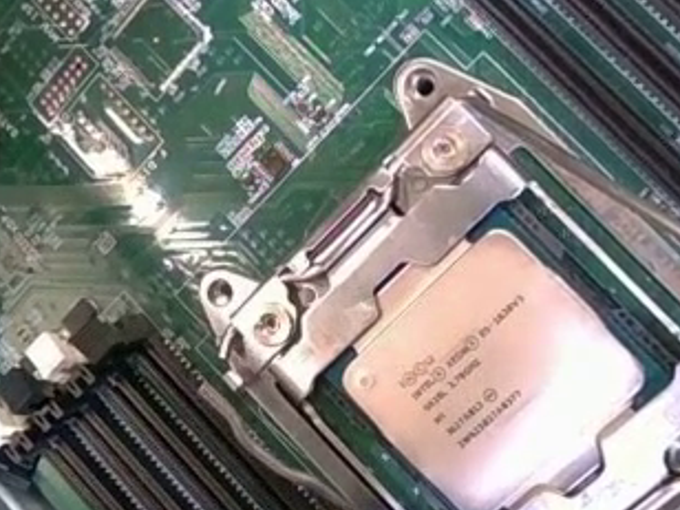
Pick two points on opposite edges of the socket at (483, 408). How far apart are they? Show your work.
True size ≈ 6.9 cm
Opposite edges: (391, 506), (652, 230)
Apparent size = √((652 - 391)² + (506 - 230)²) = 380 px
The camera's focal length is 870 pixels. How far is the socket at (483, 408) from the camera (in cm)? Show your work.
Distance from the camera = focal length × true size / apparent size = 870 × 6.9 / 380 = 15.8 cm
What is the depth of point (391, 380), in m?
0.16
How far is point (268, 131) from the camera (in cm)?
17.1
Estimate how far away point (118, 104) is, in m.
0.18
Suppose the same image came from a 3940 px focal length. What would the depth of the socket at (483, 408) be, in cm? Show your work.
Distance from the camera = focal length × true size / apparent size = 3940 × 6.9 / 380 = 71.5 cm
